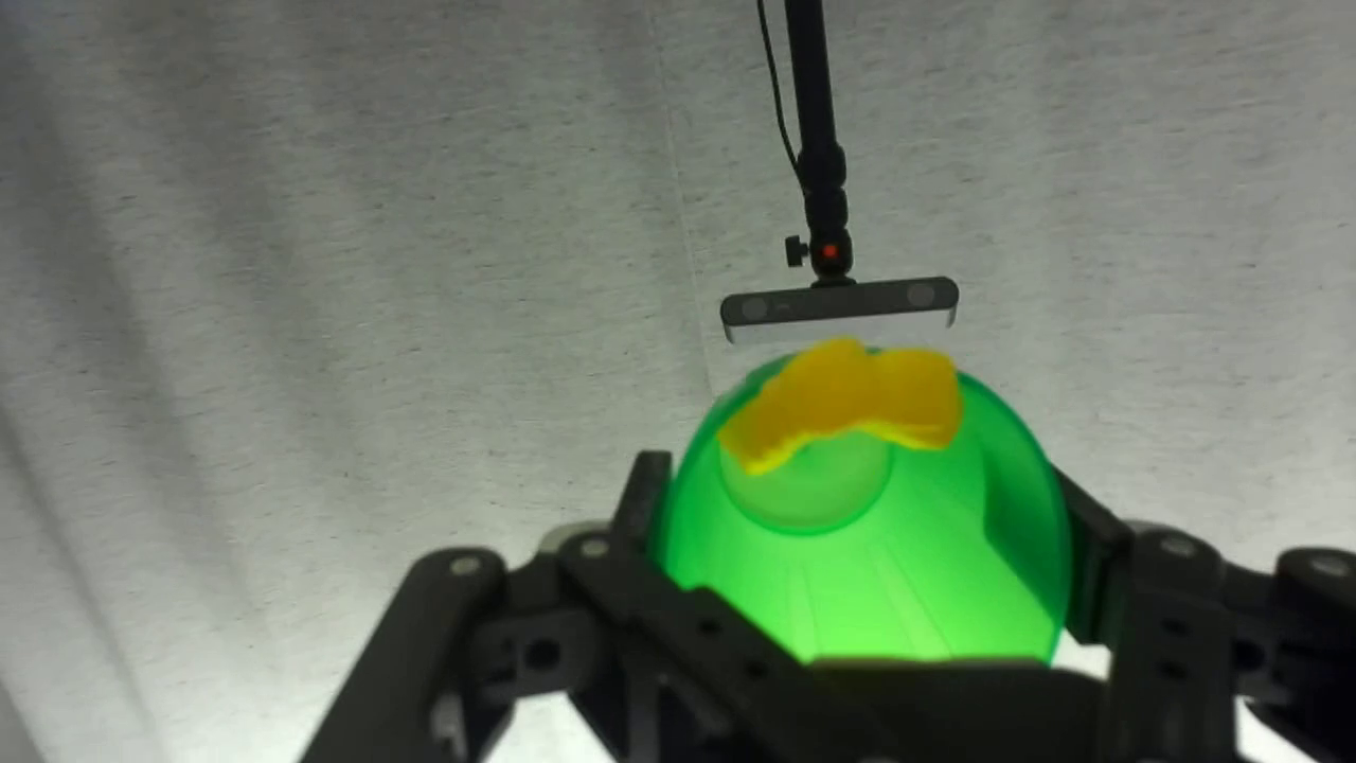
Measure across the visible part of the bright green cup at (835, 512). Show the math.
Physical span ≈ 7.1 cm
Endpoints: (666, 496), (1069, 536)
Span in the image = √((1069 - 666)² + (536 - 496)²) = 405 px
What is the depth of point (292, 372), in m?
1.144
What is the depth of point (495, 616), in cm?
10.8
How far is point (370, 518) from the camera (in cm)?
122.0
